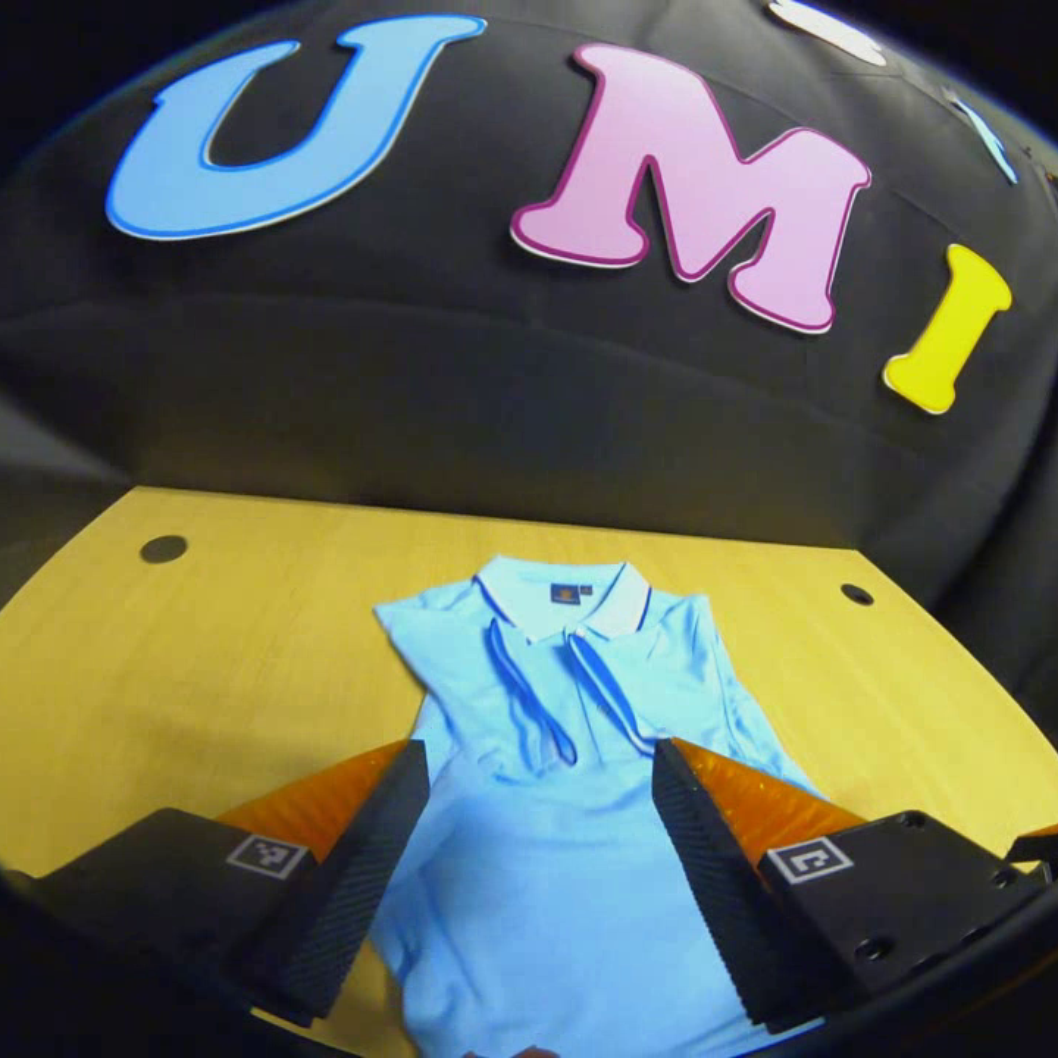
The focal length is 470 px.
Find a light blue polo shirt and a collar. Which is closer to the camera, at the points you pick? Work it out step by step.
Light blue polo shirt: at (544, 842), depth ~ 21.3 cm
Collar: at (512, 578), depth ~ 43.5 cm
Compare the depths: 21.3 < 43.5
Answer: light blue polo shirt
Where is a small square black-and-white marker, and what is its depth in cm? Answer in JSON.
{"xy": [263, 854], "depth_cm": 5.9}
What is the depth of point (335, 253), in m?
0.275
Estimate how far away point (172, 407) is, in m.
0.346
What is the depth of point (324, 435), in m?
0.420
